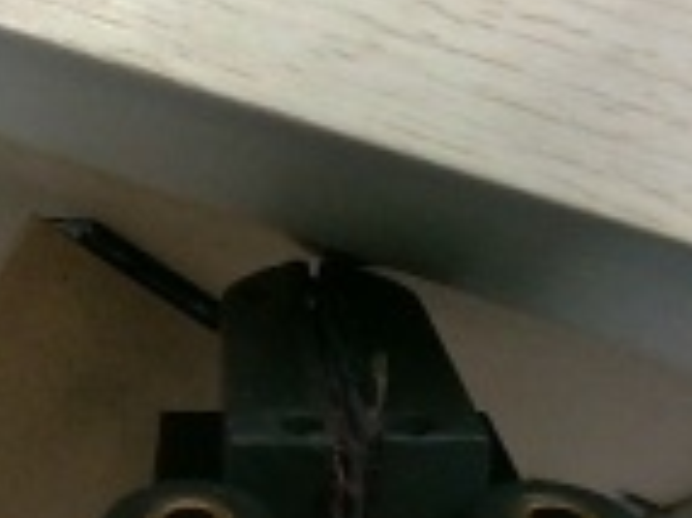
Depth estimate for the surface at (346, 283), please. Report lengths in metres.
About 0.105 m from the camera.

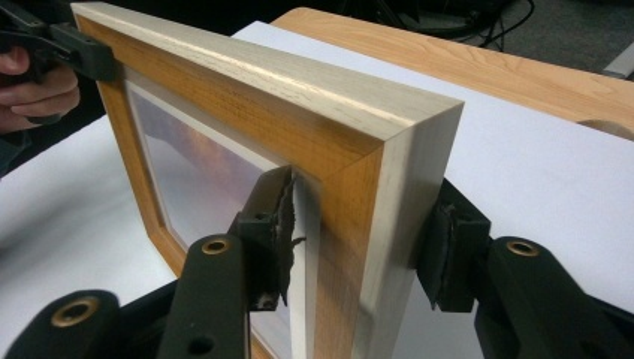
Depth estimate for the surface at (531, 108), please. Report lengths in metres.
About 0.320 m from the camera.

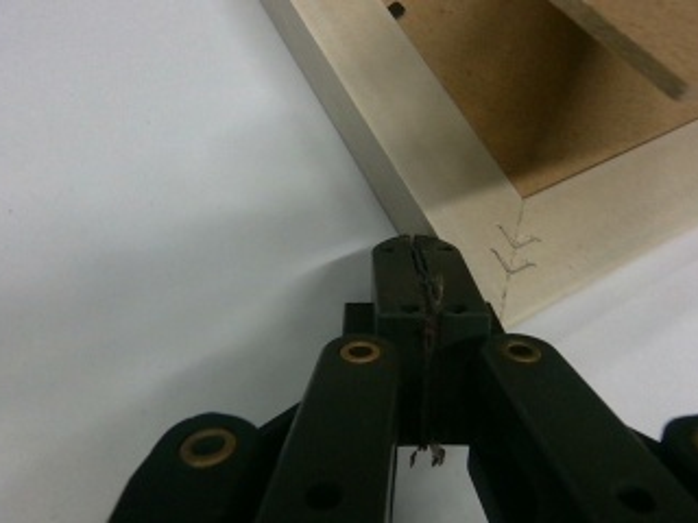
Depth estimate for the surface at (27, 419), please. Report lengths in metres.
About 0.111 m from the camera.

